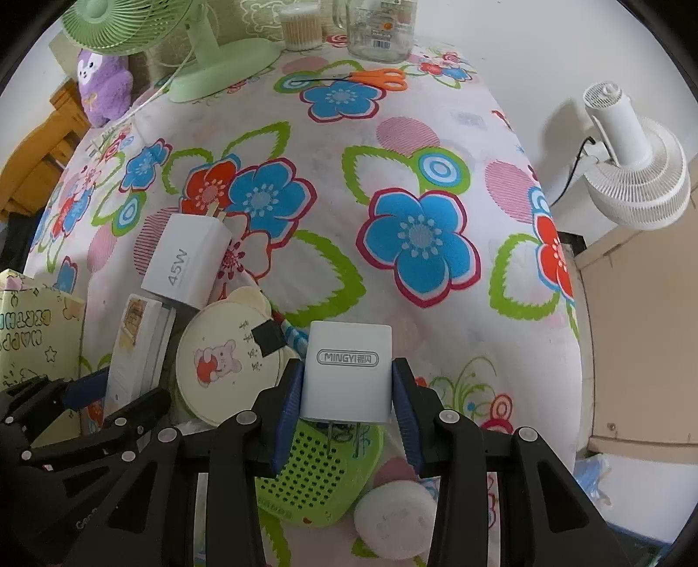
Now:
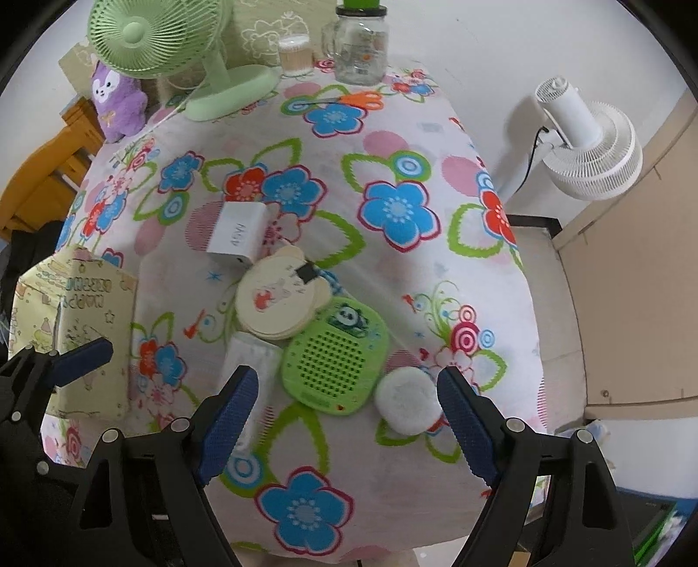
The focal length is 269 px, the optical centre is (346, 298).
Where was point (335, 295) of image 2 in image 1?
hidden
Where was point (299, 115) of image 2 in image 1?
[296, 94]
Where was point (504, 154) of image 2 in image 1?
[539, 162]
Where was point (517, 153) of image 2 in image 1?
[556, 163]
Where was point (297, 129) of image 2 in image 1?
[289, 111]
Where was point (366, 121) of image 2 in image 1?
[383, 104]
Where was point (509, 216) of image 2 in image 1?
hidden
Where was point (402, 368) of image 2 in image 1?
[396, 484]
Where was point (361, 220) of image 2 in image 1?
[363, 250]
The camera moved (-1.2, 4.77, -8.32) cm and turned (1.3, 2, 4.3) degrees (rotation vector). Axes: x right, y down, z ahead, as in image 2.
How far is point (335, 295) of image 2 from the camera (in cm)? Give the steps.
Match in image 1: hidden, so can't triangulate
Depth ≈ 22.5 cm
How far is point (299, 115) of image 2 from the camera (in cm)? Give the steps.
Match in image 1: (296, 94)
Lens distortion: too large to triangulate
Depth ≈ 30.1 cm
